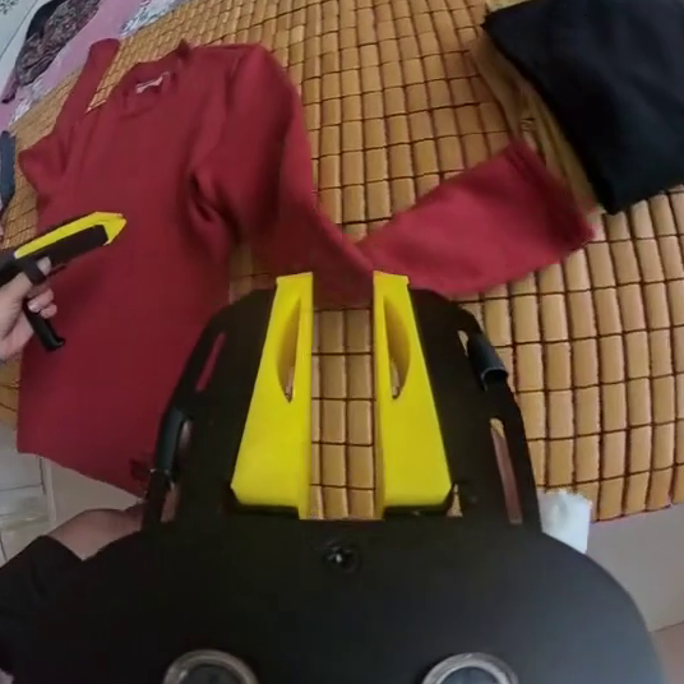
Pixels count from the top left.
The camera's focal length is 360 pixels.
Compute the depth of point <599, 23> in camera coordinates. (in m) 0.183 meters.
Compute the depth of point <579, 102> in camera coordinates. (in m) 0.211 meters.
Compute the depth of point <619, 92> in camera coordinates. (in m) 0.188 meters.
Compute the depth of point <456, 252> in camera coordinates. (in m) 0.283 meters.
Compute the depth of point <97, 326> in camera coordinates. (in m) 0.425 meters.
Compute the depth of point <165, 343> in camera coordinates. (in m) 0.388 meters.
